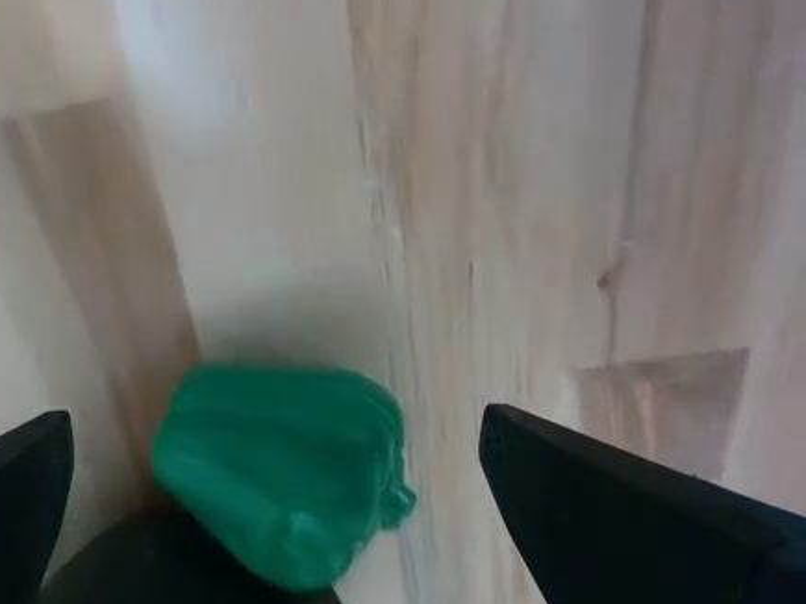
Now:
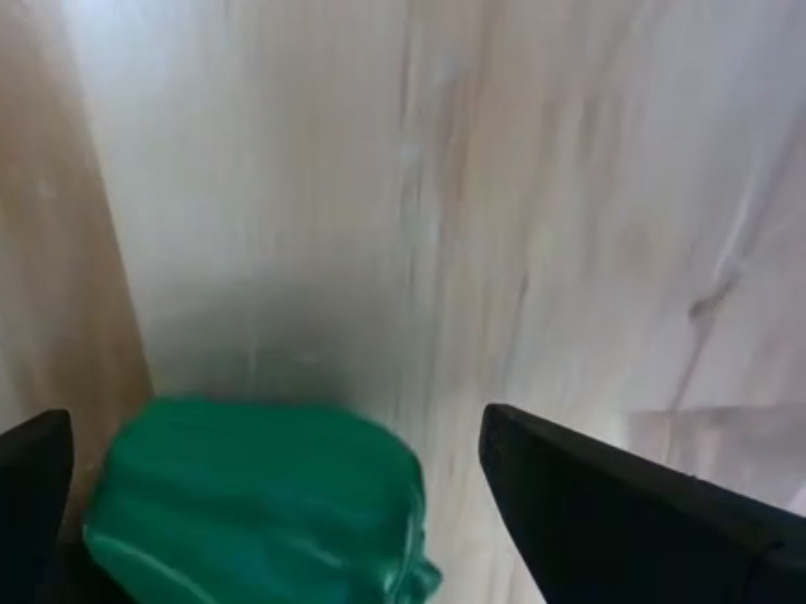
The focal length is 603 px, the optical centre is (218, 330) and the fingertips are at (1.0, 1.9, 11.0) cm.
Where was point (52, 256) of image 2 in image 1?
[134, 281]
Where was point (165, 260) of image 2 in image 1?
[213, 281]
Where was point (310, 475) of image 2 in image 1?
[321, 408]
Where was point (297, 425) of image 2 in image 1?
[310, 379]
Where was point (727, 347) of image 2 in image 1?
[634, 311]
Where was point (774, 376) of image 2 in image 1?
[679, 332]
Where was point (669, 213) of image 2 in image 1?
[563, 211]
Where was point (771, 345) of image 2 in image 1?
[670, 307]
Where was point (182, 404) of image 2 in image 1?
[222, 370]
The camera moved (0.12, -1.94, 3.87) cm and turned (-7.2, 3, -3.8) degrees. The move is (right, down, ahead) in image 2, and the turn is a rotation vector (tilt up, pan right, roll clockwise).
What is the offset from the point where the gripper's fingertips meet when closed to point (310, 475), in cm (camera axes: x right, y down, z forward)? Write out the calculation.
In image 1: (321, 408)
Lens distortion: small
Corrected for the turn = (321, 408) rotated by (7.2, -3, 3.8) degrees = (285, 337)
Disparity in y = 337 - 475 = -138 px
Pixels from centre = 337 - 330 = 7 px
Depth = (focal length × move down - pixels from centre × move ahead) / disparity = (603 × (-1.94) - 7 × 3.87) / (-138) = (-1169.82 - 27.09) / (-138) = -1196.91 / (-138) = 8.7 cm
Right of the camera = (x - centre x) × depth / focal length = (310 - 218) × 8.7 / 603 = 1.3 cm
Down from the camera = (y - centre y) × depth / focal length = (475 - 330) × 8.7 / 603 = 2.1 cm
From the fingertips = (right, down, depth) - fingertips = (1.3, 2.1, 8.7) - (1.0, 1.9, 11.0) = (0.3, 0.2, -2.3) cm
Is that point where the fingertips would close? yes
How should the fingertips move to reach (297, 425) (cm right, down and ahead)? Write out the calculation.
In image 1: (310, 379)
Lens distortion: small
Corrected for the turn = (310, 379) rotated by (7.2, -3, 3.8) degrees = (277, 308)
Disparity in y = 308 - 425 = -117 px
Pixels from centre = 308 - 330 = -22 px
Depth = (focal length × move down - pixels from centre × move ahead) / disparity = (603 × (-1.94) - (-22) × 3.87) / (-117) = (-1169.82 - (-85.14)) / (-117) = -1084.68 / (-117) = 9.3 cm
Right of the camera = (x - centre x) × depth / focal length = (297 - 218) × 9.3 / 603 = 1.2 cm
Down from the camera = (y - centre y) × depth / focal length = (425 - 330) × 9.3 / 603 = 1.5 cm
From the fingertips = (right, down, depth) - fingertips = (1.2, 1.5, 9.3) - (1.0, 1.9, 11.0) = (0.2, -0.4, -1.7) cm
Is that point where the fingertips would close? maybe
